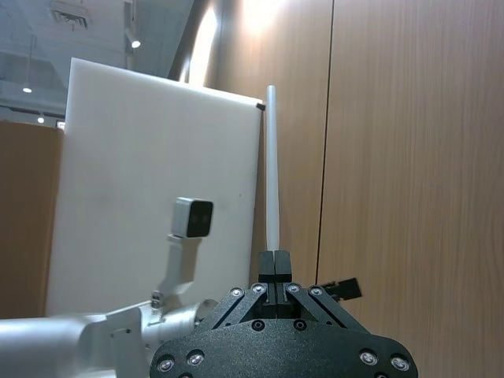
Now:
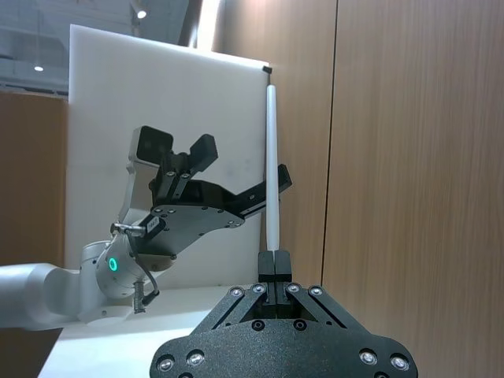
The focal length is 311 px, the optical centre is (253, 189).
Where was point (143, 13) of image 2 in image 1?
[137, 43]
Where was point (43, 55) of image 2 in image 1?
[33, 77]
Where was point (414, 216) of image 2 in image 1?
[406, 260]
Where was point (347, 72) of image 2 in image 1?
[340, 117]
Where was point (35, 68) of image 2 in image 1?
[23, 89]
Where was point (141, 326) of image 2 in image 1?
hidden
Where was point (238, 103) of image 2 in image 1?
[231, 138]
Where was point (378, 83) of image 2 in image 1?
[370, 130]
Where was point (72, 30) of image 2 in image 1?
[73, 64]
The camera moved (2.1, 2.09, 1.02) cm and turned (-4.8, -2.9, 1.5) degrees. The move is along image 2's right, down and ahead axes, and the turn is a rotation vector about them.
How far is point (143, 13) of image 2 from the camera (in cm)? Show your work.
Match in image 1: (137, 43)
Lens distortion: small
Without the rotation = (137, 43) rotated by (4.8, 2.9, -1.5) degrees = (146, 16)
Disparity in x = 146 - 143 = 3 px, too small to triangulate
Estimated depth ~ 283.2 cm
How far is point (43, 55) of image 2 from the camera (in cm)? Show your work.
Match in image 1: (33, 77)
Lens distortion: small
Without the rotation = (33, 77) rotated by (4.8, 2.9, -1.5) degrees = (46, 57)
Disparity in x = 46 - 43 = 3 px, too small to triangulate
Estimated depth ~ 374.7 cm
